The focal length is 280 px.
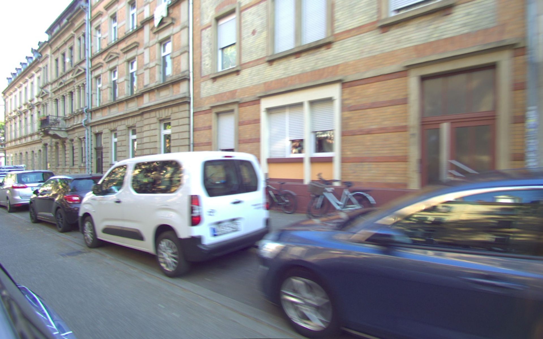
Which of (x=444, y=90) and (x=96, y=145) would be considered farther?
(x=96, y=145)

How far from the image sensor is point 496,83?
19.5ft

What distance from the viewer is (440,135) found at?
21.8 feet

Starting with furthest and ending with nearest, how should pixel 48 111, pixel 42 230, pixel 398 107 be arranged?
pixel 48 111
pixel 42 230
pixel 398 107

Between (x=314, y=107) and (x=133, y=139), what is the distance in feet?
39.3

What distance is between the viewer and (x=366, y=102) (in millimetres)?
7508

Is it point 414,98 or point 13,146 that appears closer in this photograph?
point 414,98

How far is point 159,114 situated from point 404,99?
36.1 feet

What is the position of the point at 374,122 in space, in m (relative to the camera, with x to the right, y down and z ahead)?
(2.82, -1.19, 7.42)

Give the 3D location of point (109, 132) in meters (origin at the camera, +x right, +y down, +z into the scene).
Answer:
(-10.05, -2.25, 17.96)

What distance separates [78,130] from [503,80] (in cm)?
2418

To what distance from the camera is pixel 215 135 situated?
37.4ft

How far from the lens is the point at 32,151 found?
30.3 metres

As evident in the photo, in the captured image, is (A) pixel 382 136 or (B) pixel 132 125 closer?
(A) pixel 382 136

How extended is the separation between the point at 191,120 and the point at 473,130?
1000 cm

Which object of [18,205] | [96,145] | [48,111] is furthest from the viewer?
[48,111]

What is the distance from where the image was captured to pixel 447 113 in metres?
6.53

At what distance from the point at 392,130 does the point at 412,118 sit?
0.53m

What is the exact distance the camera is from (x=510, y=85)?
5.64m

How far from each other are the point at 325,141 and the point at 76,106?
20.9 meters

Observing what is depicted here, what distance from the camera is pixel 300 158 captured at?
8916 millimetres

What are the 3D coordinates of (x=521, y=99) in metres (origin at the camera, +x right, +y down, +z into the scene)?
(5.05, -1.33, 5.60)

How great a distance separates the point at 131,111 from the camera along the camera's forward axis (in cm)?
1570
